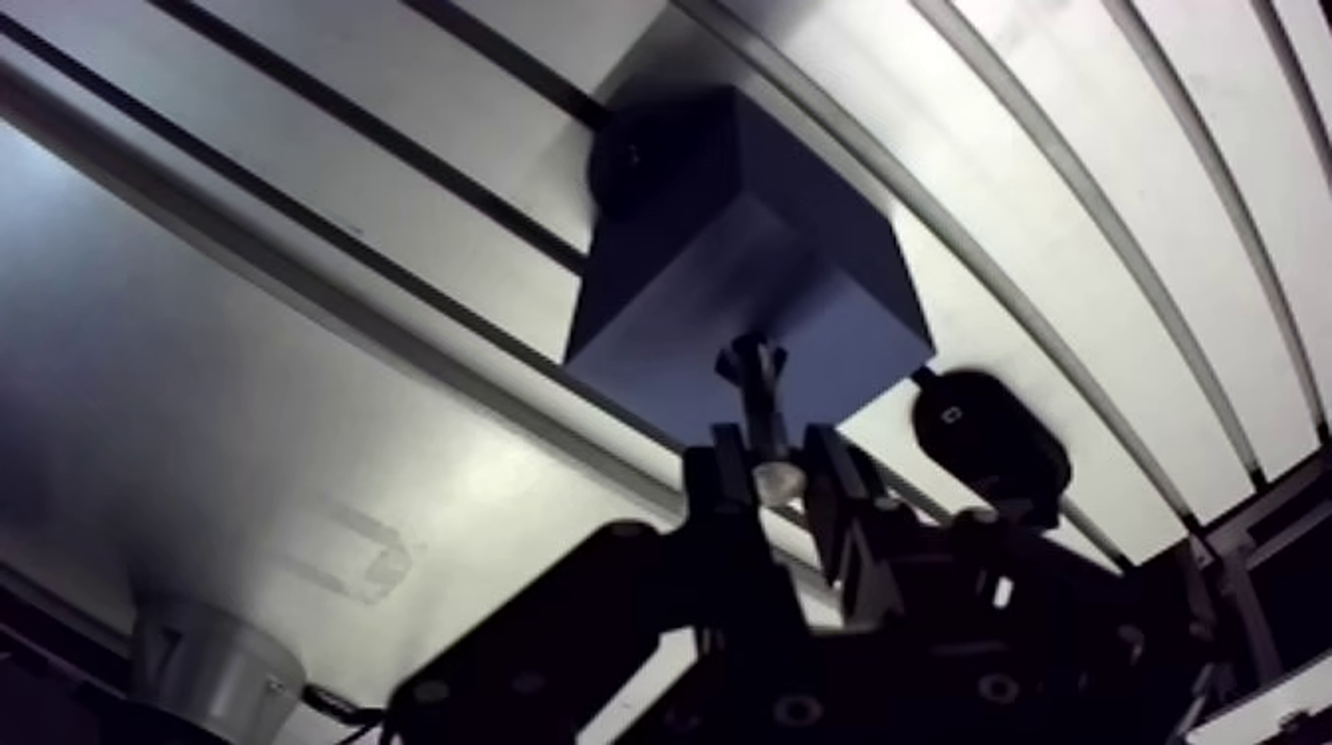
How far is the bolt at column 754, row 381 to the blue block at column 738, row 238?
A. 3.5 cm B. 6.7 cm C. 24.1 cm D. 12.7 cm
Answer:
A.
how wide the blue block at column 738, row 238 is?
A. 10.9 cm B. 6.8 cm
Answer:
A.
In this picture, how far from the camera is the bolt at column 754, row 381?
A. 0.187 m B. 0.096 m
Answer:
A.
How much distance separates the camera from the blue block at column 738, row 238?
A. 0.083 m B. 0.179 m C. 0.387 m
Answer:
B.
